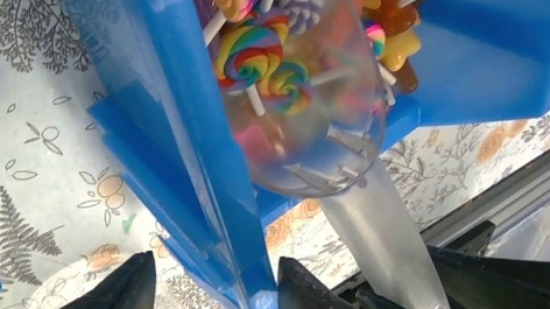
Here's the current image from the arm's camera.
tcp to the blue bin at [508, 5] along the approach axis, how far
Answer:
8.9 centimeters
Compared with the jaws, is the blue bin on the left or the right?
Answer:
Right
